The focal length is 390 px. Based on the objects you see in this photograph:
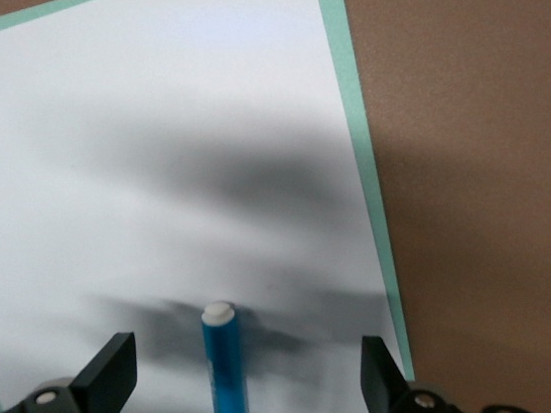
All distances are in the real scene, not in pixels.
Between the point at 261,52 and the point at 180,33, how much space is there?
1.41 inches

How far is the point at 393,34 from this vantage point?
0.522 feet

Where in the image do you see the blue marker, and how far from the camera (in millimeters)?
(225,377), 180 millimeters

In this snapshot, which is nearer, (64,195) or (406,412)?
(406,412)

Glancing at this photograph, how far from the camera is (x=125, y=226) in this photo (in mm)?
181

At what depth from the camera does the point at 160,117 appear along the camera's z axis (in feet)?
0.558

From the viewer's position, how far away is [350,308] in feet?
0.597

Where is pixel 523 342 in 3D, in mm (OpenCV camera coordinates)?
(119, 65, 182)

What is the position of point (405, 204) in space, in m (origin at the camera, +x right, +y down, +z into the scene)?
(0.059, -0.001, 0.172)

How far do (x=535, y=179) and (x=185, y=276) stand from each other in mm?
165

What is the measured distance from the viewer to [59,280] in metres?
0.188

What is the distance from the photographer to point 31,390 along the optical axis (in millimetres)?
202

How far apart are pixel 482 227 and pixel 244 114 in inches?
4.67

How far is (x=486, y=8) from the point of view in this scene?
6.12 inches

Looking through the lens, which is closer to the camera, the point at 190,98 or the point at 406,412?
the point at 406,412

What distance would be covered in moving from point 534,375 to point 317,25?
194mm

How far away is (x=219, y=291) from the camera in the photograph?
18.4cm

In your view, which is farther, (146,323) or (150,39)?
(146,323)
